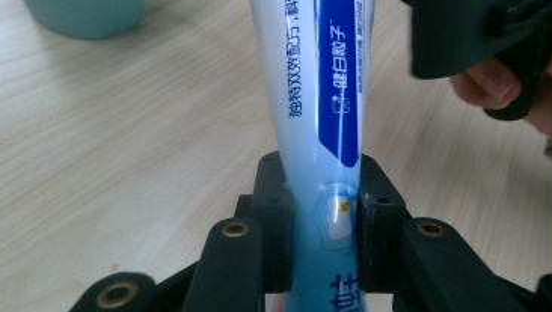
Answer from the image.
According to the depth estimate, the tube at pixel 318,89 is 8.1 cm from the camera.
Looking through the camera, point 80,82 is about 20.6 cm away.
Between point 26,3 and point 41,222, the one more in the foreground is point 41,222.
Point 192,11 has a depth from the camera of 27.3 cm.
